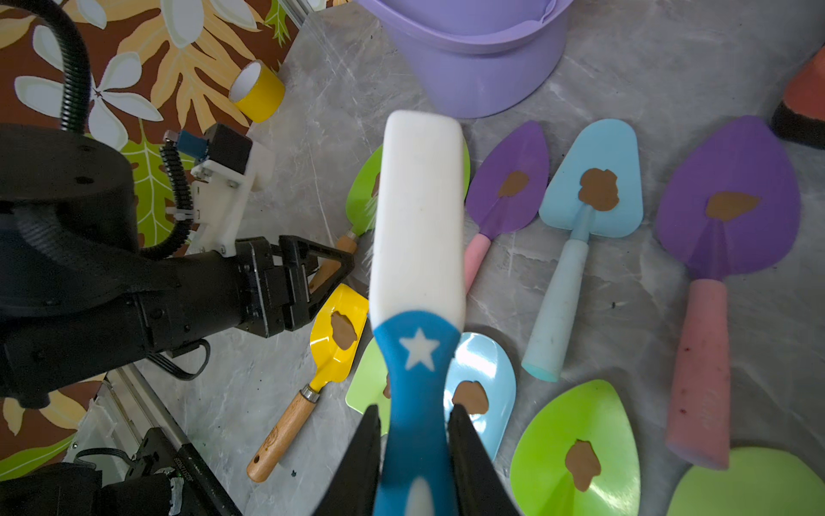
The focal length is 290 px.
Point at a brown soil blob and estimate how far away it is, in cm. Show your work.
Position in the image: (600, 190)
Edge pixels: (597, 210), (601, 169)
Size in pixels = √((601 - 597)² + (210 - 169)²) = 41 px
Actual size ≈ 3.2 cm
Distance from the camera = focal length × actual size / size in pixels = 290 × 3.2 / 41 = 22.6 cm
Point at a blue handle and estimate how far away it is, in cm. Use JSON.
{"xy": [417, 336], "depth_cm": 8.9}
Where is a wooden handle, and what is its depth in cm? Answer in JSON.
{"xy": [290, 423], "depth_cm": 28.8}
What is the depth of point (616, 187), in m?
0.23
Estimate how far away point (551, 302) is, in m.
0.21
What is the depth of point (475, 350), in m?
0.24
